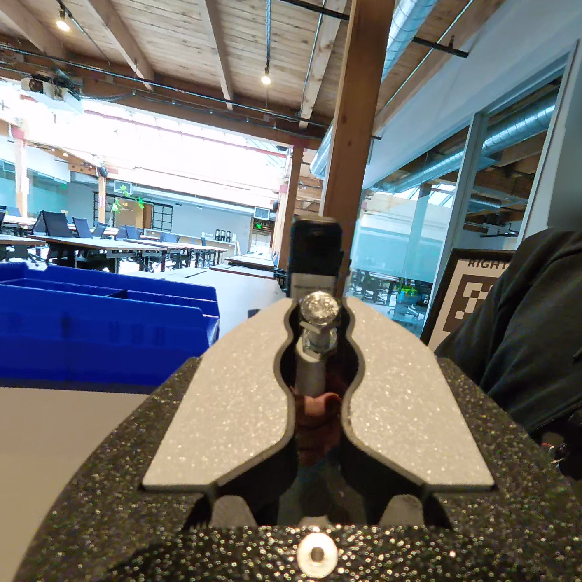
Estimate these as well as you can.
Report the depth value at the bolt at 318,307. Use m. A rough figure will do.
0.13 meters

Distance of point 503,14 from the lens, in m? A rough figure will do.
2.82 meters

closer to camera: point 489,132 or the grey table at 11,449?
The grey table at 11,449

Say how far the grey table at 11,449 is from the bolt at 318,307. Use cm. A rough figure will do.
28 centimeters

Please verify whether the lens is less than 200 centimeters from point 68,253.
No

